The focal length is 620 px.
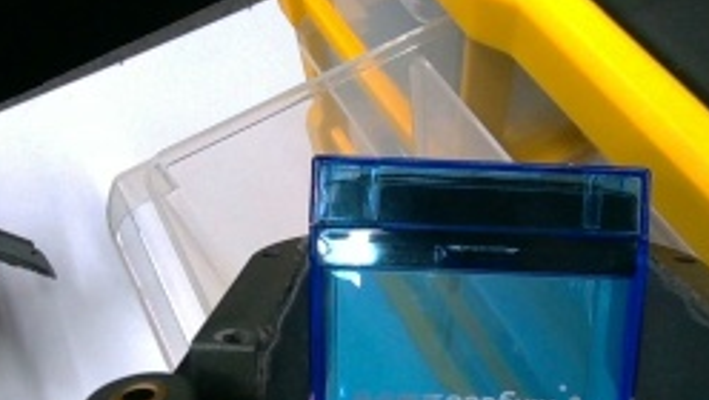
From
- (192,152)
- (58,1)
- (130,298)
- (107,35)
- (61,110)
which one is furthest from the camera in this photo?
(107,35)

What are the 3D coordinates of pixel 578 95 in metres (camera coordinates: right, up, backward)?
(0.044, 0.020, -0.120)

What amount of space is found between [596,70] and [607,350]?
5.6cm

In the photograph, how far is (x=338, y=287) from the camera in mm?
85

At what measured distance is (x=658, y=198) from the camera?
11.0 centimetres

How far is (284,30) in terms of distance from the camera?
581 mm

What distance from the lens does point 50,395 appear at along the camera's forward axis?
423mm

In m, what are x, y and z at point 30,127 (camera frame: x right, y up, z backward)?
(-0.270, 0.060, -0.549)

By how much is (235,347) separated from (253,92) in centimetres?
49.3

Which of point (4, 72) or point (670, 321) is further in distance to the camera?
point (4, 72)

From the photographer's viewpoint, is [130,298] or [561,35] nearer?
[561,35]

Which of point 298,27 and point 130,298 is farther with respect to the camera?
point 130,298

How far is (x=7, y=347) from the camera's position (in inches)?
17.51

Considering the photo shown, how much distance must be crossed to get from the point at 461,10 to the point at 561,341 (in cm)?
8.5

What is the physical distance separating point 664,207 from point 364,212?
0.06 meters

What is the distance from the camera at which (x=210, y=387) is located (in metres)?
0.07

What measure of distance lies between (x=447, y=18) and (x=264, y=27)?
46.0cm

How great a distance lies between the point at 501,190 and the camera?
7.9 cm

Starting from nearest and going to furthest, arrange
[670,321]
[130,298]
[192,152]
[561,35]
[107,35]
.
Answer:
[670,321] → [561,35] → [192,152] → [130,298] → [107,35]

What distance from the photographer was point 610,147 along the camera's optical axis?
117 mm

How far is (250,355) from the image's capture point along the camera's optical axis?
6.8 cm

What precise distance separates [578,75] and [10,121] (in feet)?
1.81

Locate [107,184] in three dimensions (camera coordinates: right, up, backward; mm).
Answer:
(-194, 12, -511)
